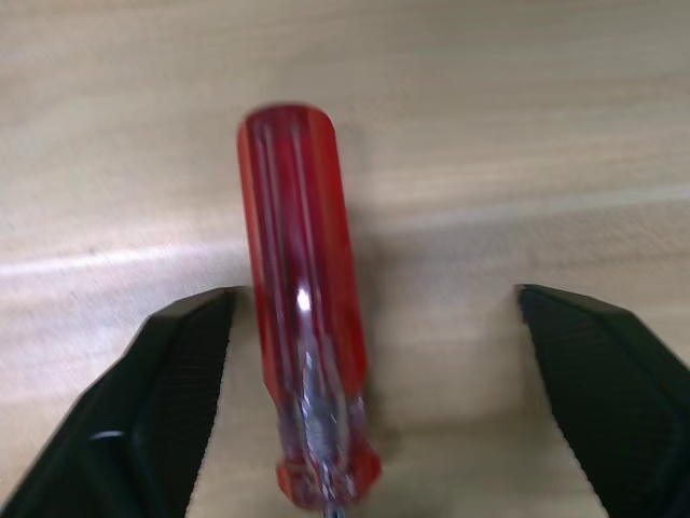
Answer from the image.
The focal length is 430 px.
### How far does the red-handled screwdriver near (303, 314) lie from the point of view of this shot (inches)? Tell me briefly.
From the lens, the red-handled screwdriver near (303, 314) is about 3.5 inches away.

### Check whether the distance from the camera to point (350, 165) exceeds 2 inches. Yes or no?
yes

### Are the camera and point (160, 78) separated by more than 2 inches? Yes or no?
yes

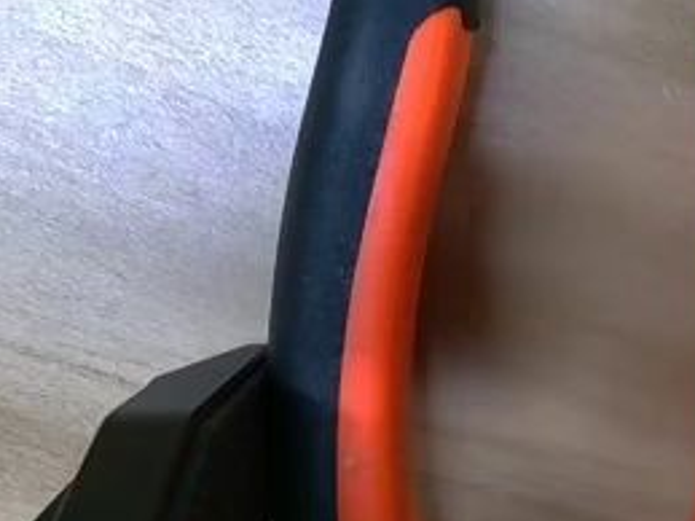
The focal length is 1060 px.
### How far does point (682, 498) lie from the point of view of this shot (inches)? Tell me briefly.
From the lens, point (682, 498) is about 4.1 inches away.

### Check whether the distance from the camera to point (248, 243) exceeds 6.5 inches. Yes or no?
no

### Are the camera and point (368, 224) separated by more than 8 inches? Yes or no?
no

